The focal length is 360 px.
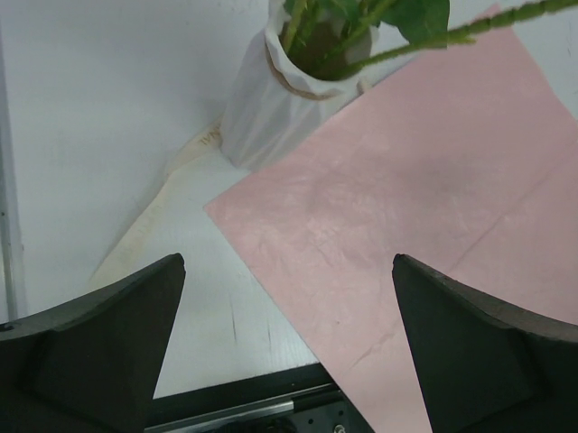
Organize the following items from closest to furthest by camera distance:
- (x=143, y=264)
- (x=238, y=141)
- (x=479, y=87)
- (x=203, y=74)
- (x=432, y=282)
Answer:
(x=432, y=282) → (x=238, y=141) → (x=143, y=264) → (x=203, y=74) → (x=479, y=87)

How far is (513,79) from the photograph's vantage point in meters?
0.547

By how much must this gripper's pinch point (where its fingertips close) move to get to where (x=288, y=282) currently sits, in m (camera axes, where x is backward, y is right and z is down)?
(-0.285, -0.001, 0.057)

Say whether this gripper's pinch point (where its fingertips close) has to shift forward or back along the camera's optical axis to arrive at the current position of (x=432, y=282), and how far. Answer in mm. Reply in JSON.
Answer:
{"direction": "back", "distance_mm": 41}

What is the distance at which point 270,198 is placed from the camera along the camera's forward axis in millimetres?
433

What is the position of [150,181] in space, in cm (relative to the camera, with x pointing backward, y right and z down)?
(-39.7, -15.8, -4.5)

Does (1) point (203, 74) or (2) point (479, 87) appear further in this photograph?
(2) point (479, 87)

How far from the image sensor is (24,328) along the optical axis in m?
0.073

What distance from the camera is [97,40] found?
38.9 centimetres

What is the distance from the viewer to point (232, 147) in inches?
14.80

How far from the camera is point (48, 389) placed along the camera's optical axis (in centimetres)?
6.8

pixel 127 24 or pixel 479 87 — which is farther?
pixel 479 87

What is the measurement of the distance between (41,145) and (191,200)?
164 mm

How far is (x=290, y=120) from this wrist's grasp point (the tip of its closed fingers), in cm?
13.2

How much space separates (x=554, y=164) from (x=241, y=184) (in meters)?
0.505

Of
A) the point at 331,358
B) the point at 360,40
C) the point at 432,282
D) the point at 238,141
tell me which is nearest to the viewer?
the point at 432,282

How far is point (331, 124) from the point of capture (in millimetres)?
458

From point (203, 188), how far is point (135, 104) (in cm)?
12.1

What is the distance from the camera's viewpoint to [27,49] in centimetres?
37.0

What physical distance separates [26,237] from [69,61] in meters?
0.194

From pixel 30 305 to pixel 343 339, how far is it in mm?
354

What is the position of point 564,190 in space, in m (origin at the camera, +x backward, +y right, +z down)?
(-0.566, 0.441, -0.050)

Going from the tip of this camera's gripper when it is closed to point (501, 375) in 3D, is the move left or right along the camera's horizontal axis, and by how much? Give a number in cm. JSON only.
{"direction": "right", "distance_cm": 4.5}

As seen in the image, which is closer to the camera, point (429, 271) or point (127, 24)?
point (429, 271)

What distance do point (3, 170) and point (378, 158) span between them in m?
0.434

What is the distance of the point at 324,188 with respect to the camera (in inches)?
17.83

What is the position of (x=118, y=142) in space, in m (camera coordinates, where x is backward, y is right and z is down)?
(-0.390, -0.191, -0.089)
